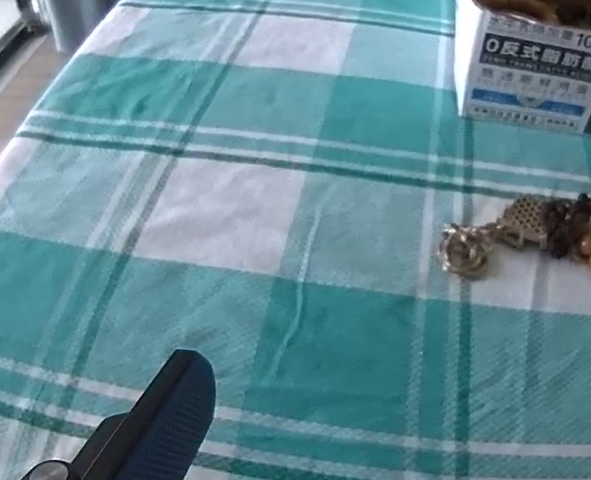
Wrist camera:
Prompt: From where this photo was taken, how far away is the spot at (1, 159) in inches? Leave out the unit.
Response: 12.1

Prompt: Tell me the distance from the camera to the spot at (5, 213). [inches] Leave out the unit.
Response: 11.0

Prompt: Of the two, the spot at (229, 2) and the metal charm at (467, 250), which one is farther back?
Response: spot at (229, 2)

